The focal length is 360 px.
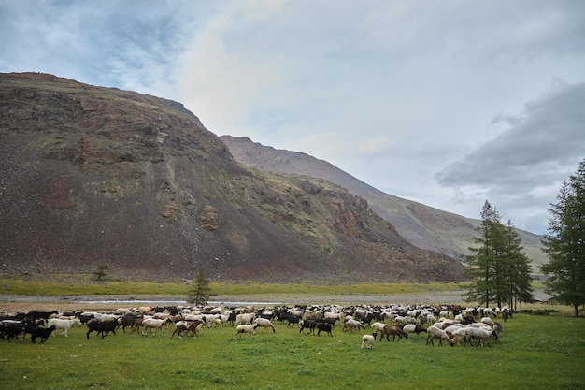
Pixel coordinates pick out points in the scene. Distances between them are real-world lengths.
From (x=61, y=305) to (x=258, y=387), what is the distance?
49308 mm

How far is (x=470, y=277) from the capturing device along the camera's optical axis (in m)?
51.4

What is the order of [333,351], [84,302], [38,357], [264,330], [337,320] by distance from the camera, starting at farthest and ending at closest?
[84,302], [337,320], [264,330], [333,351], [38,357]

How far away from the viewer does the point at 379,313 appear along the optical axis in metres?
38.7

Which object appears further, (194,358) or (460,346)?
(460,346)

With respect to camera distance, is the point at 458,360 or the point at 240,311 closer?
the point at 458,360

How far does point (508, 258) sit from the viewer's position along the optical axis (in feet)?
154

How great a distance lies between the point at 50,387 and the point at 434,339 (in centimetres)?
2281

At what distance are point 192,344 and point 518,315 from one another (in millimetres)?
38234

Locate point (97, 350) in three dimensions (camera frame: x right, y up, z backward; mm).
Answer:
(-11160, -8885, -20594)

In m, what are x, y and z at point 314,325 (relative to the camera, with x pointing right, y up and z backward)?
(1.78, -10.53, -29.16)

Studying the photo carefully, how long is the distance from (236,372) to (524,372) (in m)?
12.9

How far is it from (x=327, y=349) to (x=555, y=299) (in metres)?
30.6

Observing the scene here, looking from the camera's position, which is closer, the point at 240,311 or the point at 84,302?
the point at 240,311

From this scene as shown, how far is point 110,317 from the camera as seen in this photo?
29.9 metres

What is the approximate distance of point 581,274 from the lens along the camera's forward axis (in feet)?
117

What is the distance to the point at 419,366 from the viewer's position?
17453 mm

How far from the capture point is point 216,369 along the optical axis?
16.5m

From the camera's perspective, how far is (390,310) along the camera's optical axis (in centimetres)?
4400

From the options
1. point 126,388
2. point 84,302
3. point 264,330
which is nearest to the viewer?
point 126,388

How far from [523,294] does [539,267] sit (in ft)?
42.6

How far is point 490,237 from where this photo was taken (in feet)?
159

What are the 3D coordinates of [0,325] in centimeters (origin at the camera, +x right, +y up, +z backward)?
(-1782, -798, -2194)
